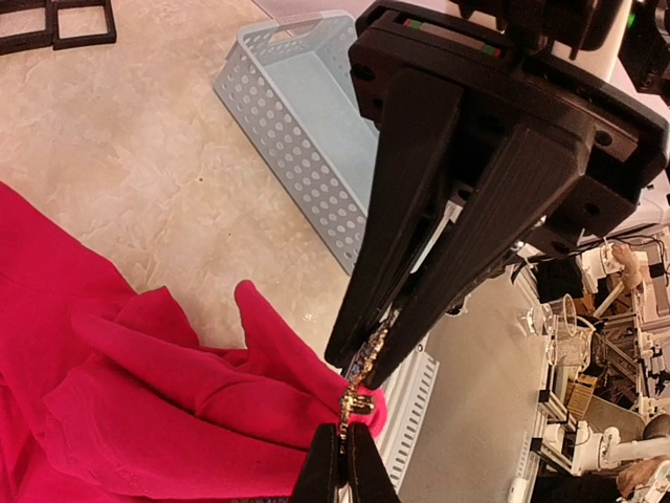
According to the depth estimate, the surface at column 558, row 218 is 108 millimetres from the camera.
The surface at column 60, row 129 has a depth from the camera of 248 millimetres.
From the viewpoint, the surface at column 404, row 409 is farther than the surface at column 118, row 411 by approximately 308 millimetres.
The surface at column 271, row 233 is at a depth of 366 millimetres.
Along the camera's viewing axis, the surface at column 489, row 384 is 549 millimetres out.
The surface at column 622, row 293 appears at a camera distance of 3063 millimetres.
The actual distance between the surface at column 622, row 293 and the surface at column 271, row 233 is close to 4175 millimetres.
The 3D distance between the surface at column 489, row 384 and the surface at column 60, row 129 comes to 671 millimetres.
